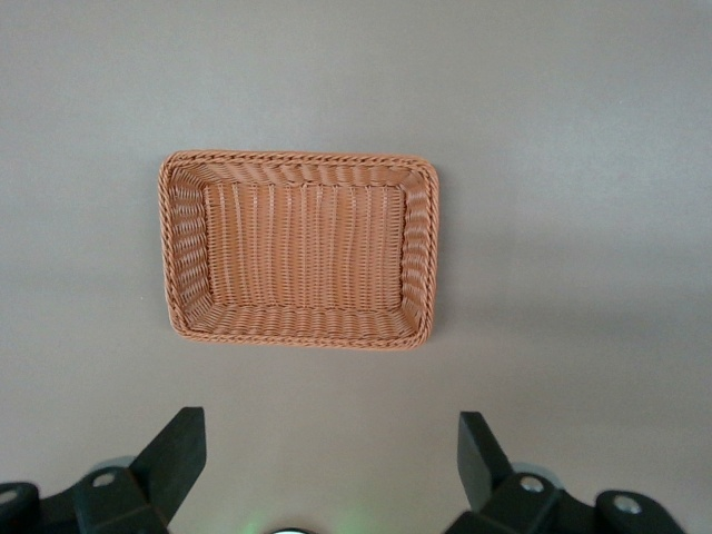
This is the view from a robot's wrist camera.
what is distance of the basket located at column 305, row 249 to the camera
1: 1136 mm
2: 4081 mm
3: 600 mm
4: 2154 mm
3
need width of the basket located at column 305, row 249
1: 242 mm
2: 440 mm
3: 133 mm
1
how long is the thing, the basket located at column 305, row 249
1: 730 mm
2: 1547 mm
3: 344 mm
3
